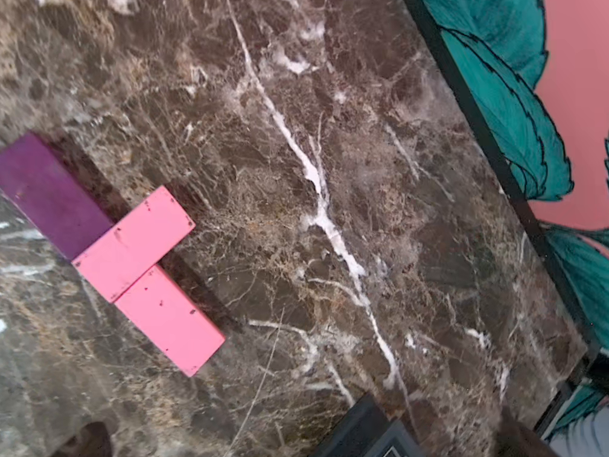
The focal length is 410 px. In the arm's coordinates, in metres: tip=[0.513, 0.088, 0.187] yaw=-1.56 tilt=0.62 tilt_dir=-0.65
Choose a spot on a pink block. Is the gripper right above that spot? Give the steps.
Pink block: at (154, 303)
Spot straight below the gripper: (195, 304)
Gap right in the picture ≈ -0.023 m
Gap up in the picture ≈ 0.002 m
Picture right, in the arm's axes = (cos(yaw), sin(yaw)) = (cos(-1.56), sin(-1.56)) = (0.011, -1.000)
Picture up, in the arm's axes = (-sin(yaw), cos(yaw)) = (1.000, 0.011)
Move = gap right · picture right + gap up · picture up = -0.023 · (0.011, -1.000) + 0.002 · (1.000, 0.011) = (0.002, 0.023) m
New position = tip + move = (0.513, 0.088) + (0.002, 0.023) = (0.515, 0.111) m
Length of the move = √(0.002² + 0.023²) = 0.023 m
Lined up (within 0.02 m)? 0.023 ≥ 0.02, so no
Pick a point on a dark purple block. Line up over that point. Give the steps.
Dark purple block: at (25, 170)
Spot straight below the gripper: (195, 304)
Gap right in the picture ≈ -0.085 m
Gap up in the picture ≈ 0.070 m
Picture right, in the arm's axes = (cos(yaw), sin(yaw)) = (cos(-1.56), sin(-1.56)) = (0.011, -1.000)
Picture up, in the arm's axes = (-sin(yaw), cos(yaw)) = (1.000, 0.011)
Move = gap right · picture right + gap up · picture up = -0.085 · (0.011, -1.000) + 0.070 · (1.000, 0.011) = (0.069, 0.086) m
New position = tip + move = (0.513, 0.088) + (0.069, 0.086) = (0.582, 0.174) m
Length of the move = √(0.069² + 0.086²) = 0.110 m
Lined up before moving (within 0.02 m)? 0.110 ≥ 0.02, so no
